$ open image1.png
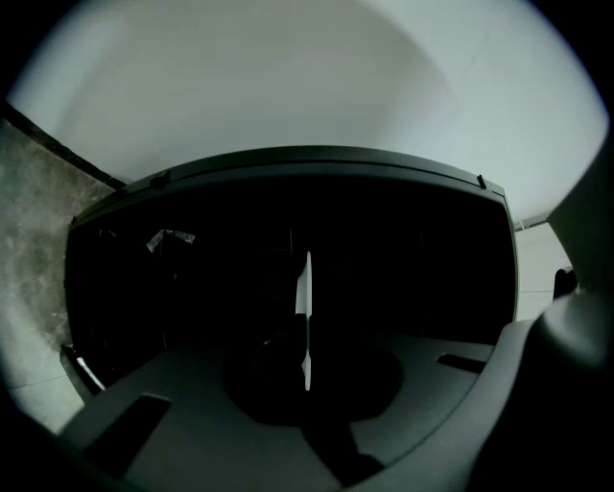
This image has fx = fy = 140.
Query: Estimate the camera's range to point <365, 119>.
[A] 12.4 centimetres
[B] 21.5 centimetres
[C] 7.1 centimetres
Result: [B] 21.5 centimetres
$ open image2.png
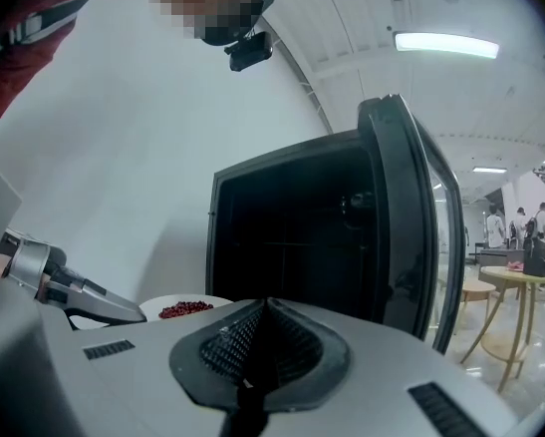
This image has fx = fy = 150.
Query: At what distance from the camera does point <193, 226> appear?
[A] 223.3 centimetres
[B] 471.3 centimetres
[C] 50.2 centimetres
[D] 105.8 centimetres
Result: [C] 50.2 centimetres
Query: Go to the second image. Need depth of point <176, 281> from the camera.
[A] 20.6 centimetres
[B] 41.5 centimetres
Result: [B] 41.5 centimetres
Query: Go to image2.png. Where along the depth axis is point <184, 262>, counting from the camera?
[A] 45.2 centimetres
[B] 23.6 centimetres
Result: [A] 45.2 centimetres
